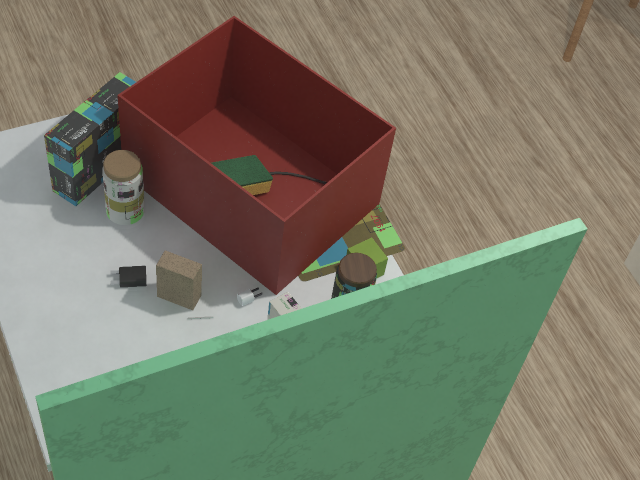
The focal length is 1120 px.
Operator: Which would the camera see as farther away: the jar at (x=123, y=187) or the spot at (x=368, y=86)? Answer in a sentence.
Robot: Ranking the jar at (x=123, y=187) and the spot at (x=368, y=86) by depth, the farther comes out as the spot at (x=368, y=86).
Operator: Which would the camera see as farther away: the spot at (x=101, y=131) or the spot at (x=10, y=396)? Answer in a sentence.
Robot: Ranking the spot at (x=101, y=131) and the spot at (x=10, y=396) by depth, the farther comes out as the spot at (x=10, y=396).
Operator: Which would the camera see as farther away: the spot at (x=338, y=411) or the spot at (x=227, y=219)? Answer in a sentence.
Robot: Ranking the spot at (x=338, y=411) and the spot at (x=227, y=219) by depth, the farther comes out as the spot at (x=227, y=219).
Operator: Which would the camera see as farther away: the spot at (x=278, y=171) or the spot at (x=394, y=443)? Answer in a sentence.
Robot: Ranking the spot at (x=278, y=171) and the spot at (x=394, y=443) by depth, the farther comes out as the spot at (x=278, y=171).
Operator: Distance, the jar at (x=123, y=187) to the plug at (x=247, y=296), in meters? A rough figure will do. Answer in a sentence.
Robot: The segment joining the jar at (x=123, y=187) and the plug at (x=247, y=296) has a length of 0.3 metres.
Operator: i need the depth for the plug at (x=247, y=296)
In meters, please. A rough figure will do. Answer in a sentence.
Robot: From the lens, the plug at (x=247, y=296) is about 2.0 metres away.
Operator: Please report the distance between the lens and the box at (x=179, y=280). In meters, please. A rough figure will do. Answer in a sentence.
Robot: The box at (x=179, y=280) has a depth from the camera of 1.9 metres.
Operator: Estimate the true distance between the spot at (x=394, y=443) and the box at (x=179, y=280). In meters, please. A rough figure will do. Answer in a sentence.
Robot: Taking depth into account, the spot at (x=394, y=443) and the box at (x=179, y=280) are 0.5 metres apart.
